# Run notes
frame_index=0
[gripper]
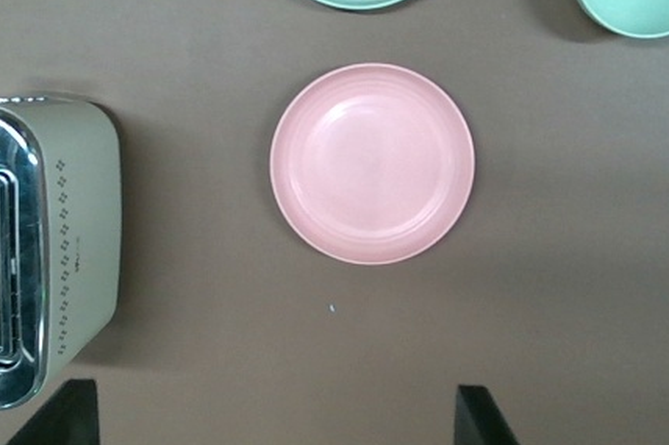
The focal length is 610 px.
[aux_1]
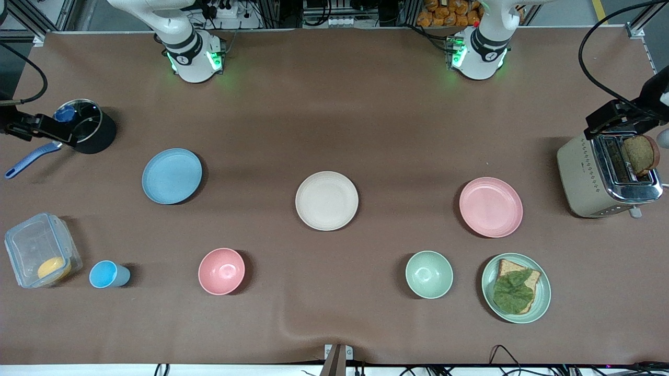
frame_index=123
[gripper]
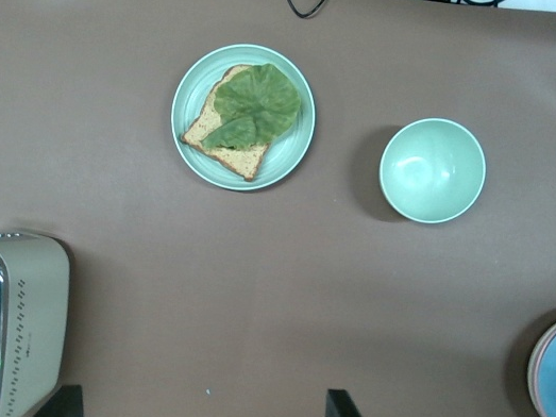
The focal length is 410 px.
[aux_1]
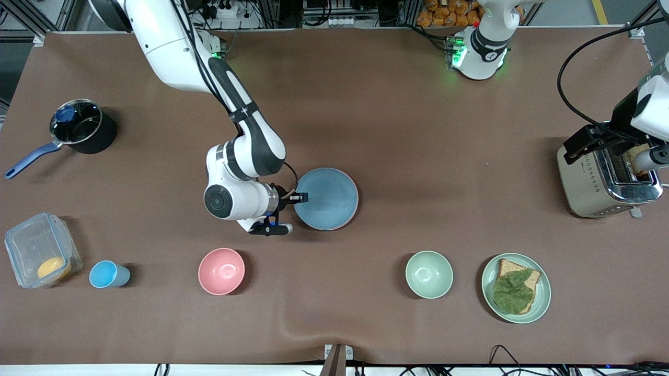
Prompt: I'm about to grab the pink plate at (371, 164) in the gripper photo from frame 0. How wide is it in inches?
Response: 8.0

